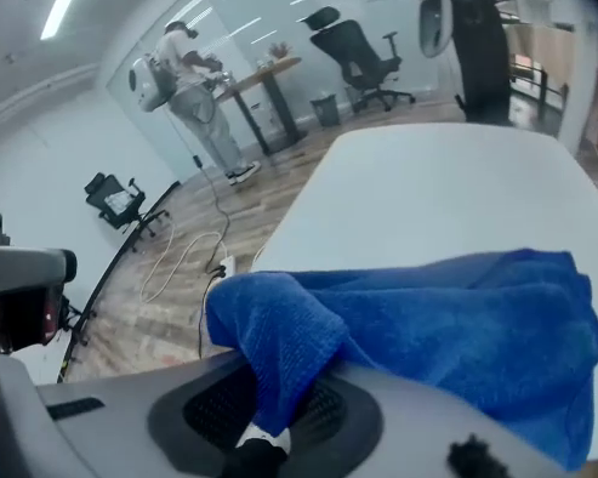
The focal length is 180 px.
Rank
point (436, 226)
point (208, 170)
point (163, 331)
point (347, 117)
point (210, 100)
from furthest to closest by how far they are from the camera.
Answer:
point (208, 170) → point (347, 117) → point (210, 100) → point (163, 331) → point (436, 226)

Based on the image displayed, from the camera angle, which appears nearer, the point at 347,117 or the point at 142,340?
the point at 142,340

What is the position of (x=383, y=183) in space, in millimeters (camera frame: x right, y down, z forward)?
(97, -64, 202)

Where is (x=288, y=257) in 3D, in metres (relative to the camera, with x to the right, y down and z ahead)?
(-0.010, 0.018, 0.175)

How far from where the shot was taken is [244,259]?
2.872 feet

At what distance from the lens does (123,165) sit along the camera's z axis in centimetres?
213.1

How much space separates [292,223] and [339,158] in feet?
0.47

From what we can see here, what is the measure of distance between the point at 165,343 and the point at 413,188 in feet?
3.50

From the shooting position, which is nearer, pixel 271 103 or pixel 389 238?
pixel 389 238

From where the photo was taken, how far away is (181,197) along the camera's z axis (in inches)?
92.60

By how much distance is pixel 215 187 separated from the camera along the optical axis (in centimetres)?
188.6

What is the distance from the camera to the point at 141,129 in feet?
7.57

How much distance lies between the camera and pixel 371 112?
174.4cm

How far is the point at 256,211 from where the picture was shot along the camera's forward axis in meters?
1.15

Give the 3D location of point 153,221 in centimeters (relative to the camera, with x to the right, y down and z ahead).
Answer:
(-216.1, -31.8, 223.9)

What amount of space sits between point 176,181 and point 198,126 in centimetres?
245.1

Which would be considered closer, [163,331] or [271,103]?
[163,331]

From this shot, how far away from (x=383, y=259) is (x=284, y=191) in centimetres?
111.6

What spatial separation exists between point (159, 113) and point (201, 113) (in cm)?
199.9

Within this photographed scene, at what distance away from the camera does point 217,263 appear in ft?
3.06

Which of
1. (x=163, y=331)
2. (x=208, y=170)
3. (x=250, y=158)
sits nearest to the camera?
(x=163, y=331)

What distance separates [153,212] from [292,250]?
3.56m

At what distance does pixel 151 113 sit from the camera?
2140 mm
